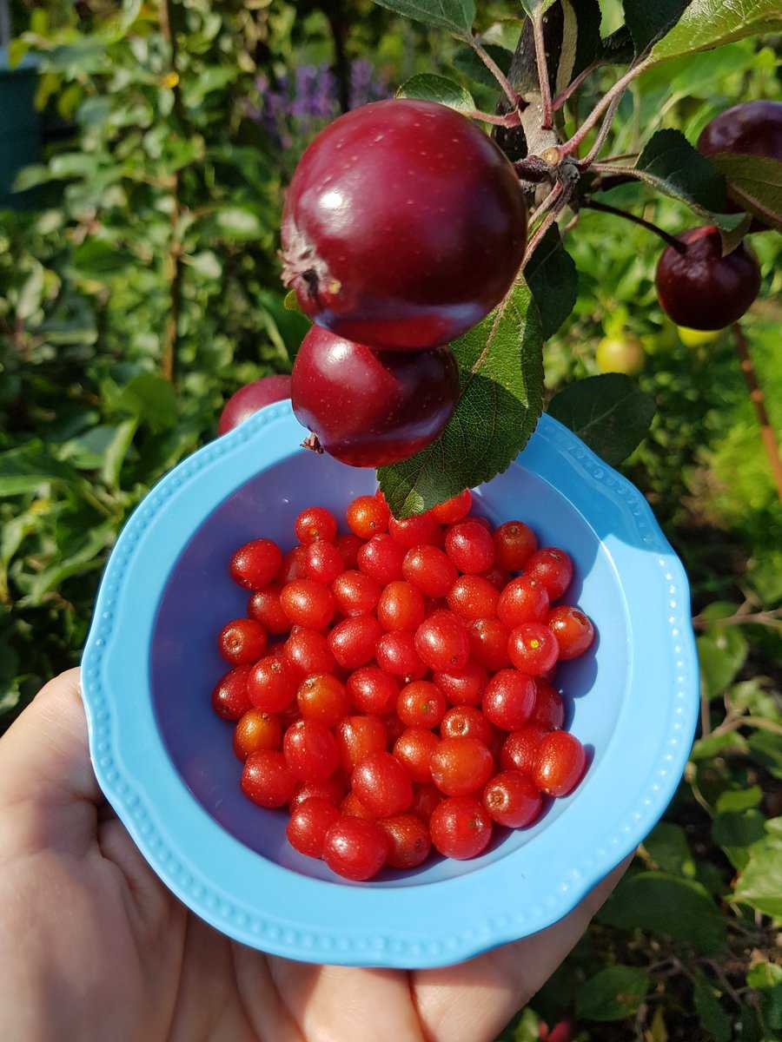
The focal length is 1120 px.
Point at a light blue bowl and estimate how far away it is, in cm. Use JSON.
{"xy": [200, 761], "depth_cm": 26.9}
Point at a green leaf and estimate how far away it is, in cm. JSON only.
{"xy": [480, 410], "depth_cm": 22.7}
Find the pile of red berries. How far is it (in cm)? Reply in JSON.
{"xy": [402, 682], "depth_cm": 28.5}
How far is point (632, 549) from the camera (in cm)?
26.5
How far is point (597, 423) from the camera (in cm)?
28.7
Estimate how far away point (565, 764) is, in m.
0.251
